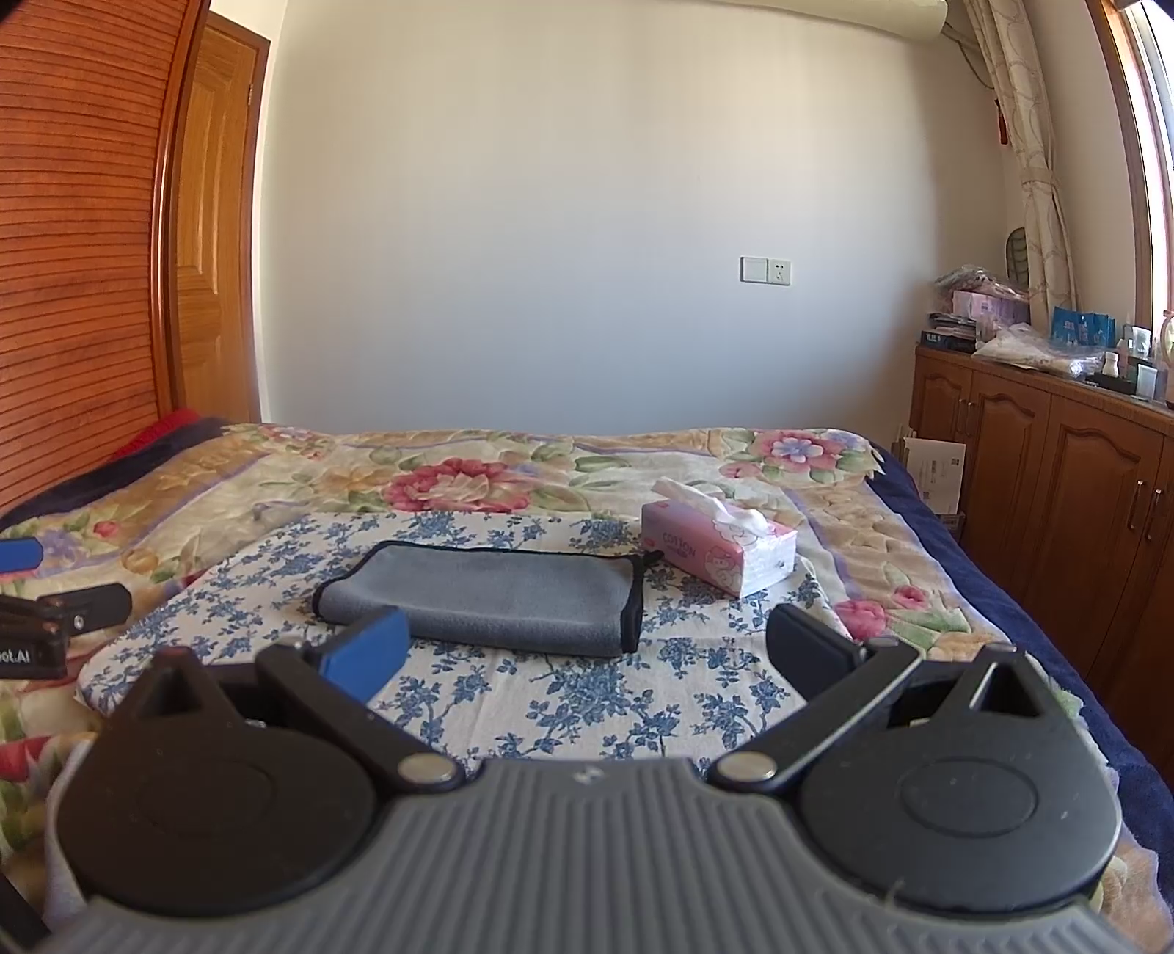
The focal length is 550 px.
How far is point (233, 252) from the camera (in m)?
1.612
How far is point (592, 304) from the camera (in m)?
1.733
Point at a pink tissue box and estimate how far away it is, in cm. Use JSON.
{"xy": [723, 555], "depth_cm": 51.2}
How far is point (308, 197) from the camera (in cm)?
166.2
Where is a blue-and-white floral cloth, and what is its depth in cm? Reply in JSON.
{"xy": [703, 687], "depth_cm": 38.2}
